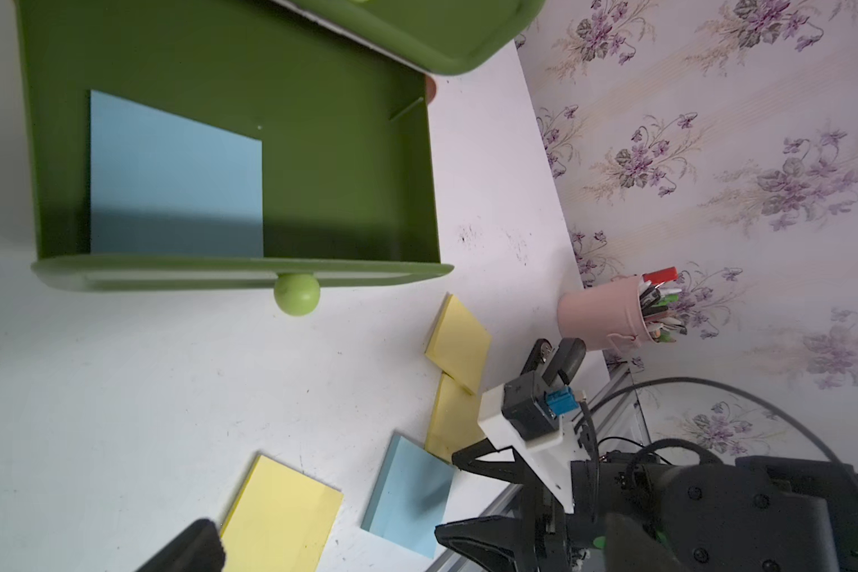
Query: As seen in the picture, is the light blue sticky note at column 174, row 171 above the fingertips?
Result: Yes.
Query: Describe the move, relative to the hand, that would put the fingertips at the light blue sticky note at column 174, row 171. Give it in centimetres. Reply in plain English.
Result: Looks like 12.3 centimeters to the left, 6.6 centimeters up and 13.8 centimeters forward.
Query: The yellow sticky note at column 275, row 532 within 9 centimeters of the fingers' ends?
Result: No.
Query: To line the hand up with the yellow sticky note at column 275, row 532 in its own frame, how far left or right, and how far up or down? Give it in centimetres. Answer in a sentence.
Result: Move the gripper 10.3 centimeters to the left and 15.5 centimeters down.
